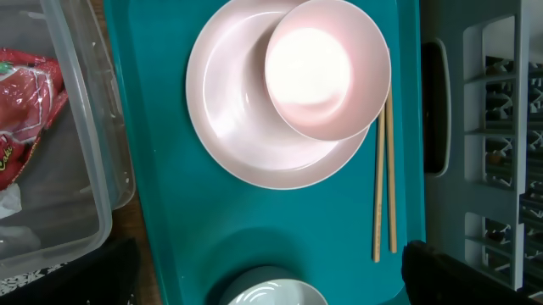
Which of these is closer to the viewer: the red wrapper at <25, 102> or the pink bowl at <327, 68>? red wrapper
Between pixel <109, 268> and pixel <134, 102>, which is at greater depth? pixel <134, 102>
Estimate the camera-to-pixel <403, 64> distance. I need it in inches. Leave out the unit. 12.1
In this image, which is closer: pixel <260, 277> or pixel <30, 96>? pixel <30, 96>
